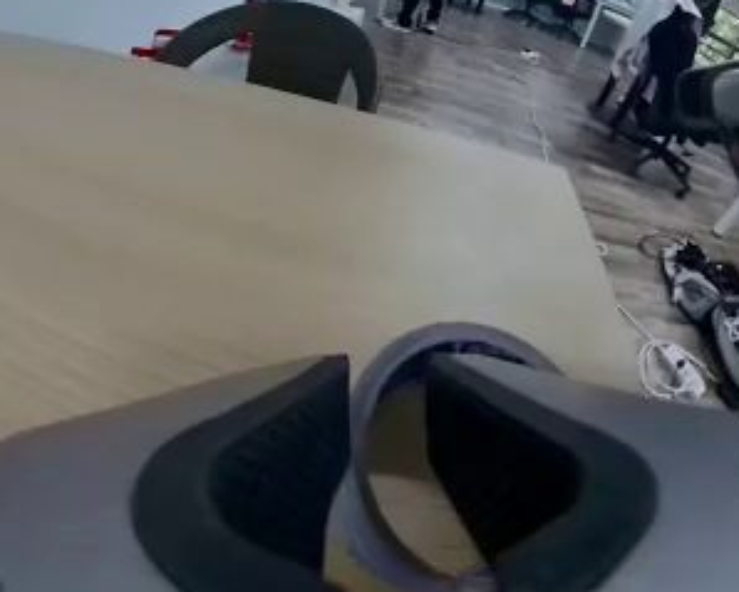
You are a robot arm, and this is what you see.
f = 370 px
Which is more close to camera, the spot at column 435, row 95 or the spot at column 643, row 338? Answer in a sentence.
Between the spot at column 435, row 95 and the spot at column 643, row 338, the one more in the foreground is the spot at column 643, row 338.

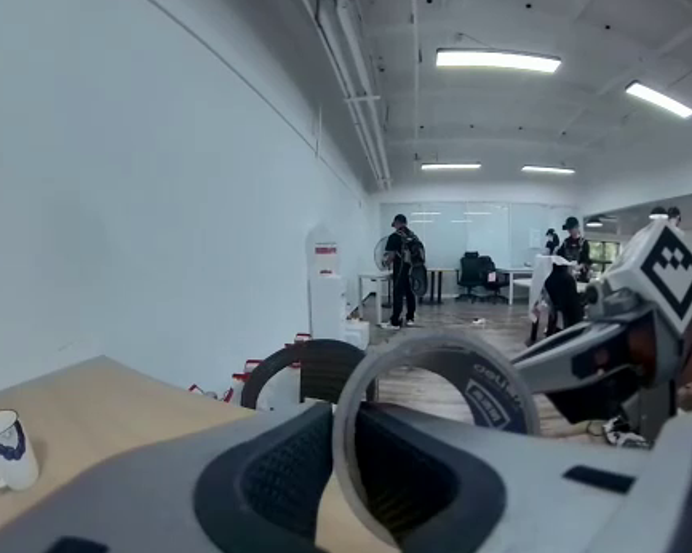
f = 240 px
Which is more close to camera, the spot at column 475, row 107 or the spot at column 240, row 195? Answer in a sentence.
Between the spot at column 475, row 107 and the spot at column 240, row 195, the one more in the foreground is the spot at column 240, row 195.

